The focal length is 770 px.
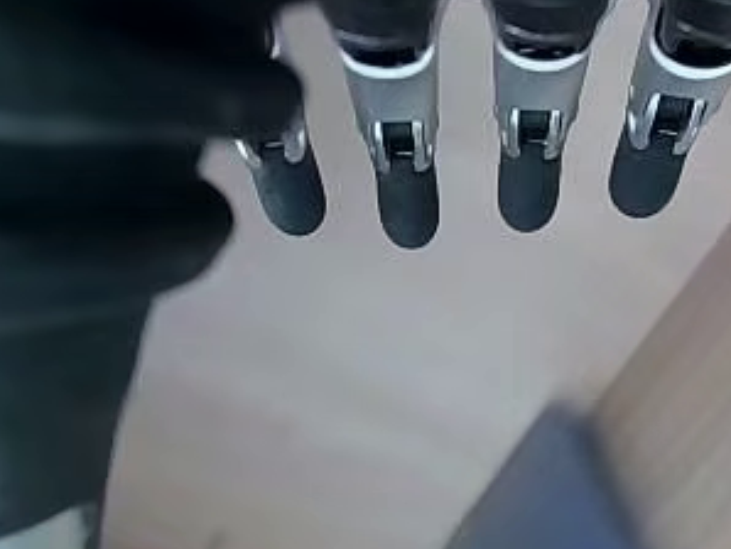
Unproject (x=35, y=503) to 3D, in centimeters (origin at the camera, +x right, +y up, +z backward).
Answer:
(-2.7, -1.9, -6.1)

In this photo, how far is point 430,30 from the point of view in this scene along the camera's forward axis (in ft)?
0.40

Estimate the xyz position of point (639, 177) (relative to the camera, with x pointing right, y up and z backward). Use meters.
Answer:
(0.055, 0.019, -0.161)

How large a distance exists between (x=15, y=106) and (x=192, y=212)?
0.053 feet

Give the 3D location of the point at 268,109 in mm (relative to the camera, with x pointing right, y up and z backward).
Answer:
(-8, 13, -65)

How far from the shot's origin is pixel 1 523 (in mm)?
61

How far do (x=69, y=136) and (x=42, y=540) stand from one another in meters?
0.04

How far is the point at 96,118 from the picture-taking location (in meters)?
0.05

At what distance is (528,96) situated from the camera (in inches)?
5.52

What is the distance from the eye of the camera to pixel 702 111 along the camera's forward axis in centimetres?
14.3

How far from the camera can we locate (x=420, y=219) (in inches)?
7.03

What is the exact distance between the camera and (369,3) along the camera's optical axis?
0.08 meters

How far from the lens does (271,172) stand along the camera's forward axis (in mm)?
157

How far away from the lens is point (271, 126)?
0.218 ft
